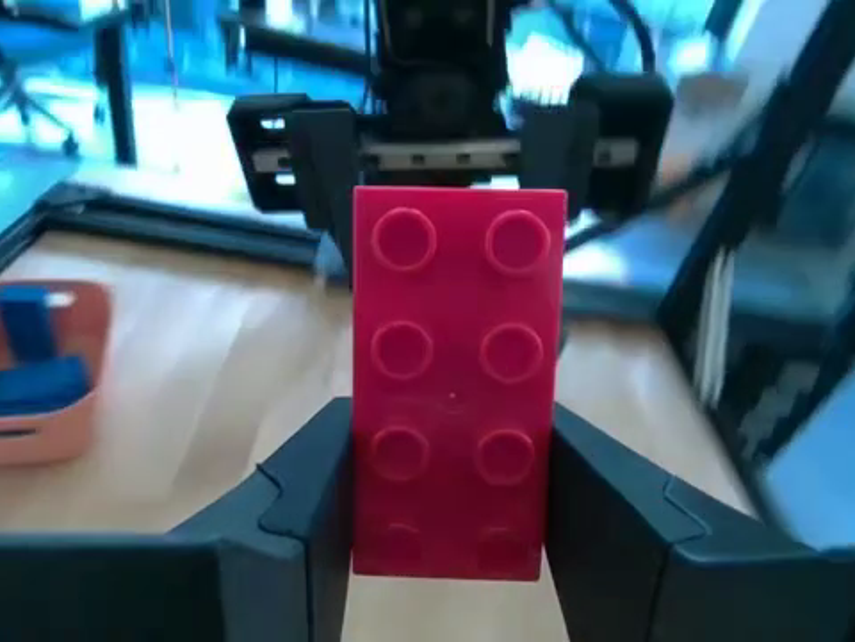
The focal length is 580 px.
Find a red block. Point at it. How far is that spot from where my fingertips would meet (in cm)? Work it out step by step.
Where the fingertips would meet: at (450, 427), depth ≈ 11.0 cm
Red block: at (458, 378), depth ≈ 8.9 cm
Forward = object depth - fingertip depth = 8.9 - 11.0 = -2.1 cm
Right of the fingertips ≈ -0.1 cm
Down from the fingertips ≈ -1.1 cm
Distance = sqrt(forward^2 + right^2 + down^2) = sqrt((-2.1)^2 + (-0.1)^2 + (-1.1)^2) = 2.4 cm
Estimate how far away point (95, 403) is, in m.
0.41
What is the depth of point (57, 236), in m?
0.63
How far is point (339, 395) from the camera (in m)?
0.52
